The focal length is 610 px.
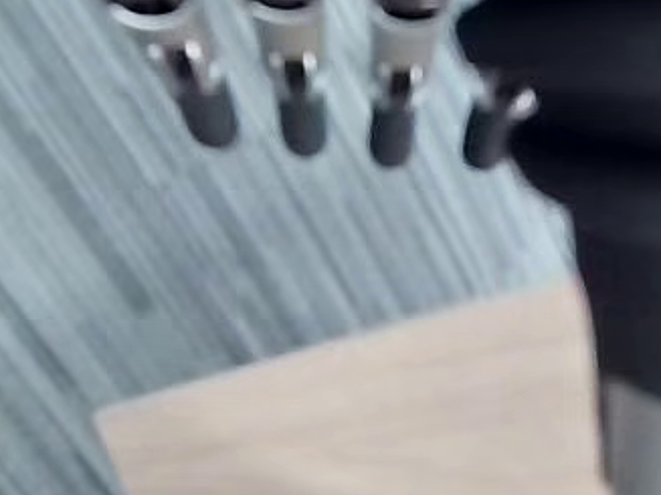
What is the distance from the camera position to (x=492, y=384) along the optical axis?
0.820 ft

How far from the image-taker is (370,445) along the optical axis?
12.22 inches

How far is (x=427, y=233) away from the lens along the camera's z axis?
1.120 meters

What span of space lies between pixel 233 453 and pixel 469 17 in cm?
38.8

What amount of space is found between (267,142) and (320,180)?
0.102m

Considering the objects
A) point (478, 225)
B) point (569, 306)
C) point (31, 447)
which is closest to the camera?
point (569, 306)

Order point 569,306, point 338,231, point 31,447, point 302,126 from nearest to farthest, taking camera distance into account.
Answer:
point 302,126 → point 569,306 → point 31,447 → point 338,231

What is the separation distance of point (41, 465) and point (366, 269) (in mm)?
543

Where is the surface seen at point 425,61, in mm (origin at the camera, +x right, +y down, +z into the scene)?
(23, -44, 148)

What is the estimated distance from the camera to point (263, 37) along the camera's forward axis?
127mm

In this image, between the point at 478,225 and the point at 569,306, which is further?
the point at 478,225

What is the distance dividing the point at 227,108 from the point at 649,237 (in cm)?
12.6

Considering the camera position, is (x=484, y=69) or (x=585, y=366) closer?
(x=484, y=69)

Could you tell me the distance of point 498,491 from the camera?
0.868 ft

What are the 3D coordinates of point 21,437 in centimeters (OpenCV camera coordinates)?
(-28.6, 17.8, 58.3)

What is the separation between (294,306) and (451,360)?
60.4 cm

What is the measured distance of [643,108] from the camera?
0.044 m

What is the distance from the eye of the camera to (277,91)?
0.152 metres

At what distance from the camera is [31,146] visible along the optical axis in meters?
0.685

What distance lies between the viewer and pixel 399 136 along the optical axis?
179 mm

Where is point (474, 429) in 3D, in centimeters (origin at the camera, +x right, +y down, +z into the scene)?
(6.4, 8.1, 26.3)

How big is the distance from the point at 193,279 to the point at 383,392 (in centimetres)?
50.6
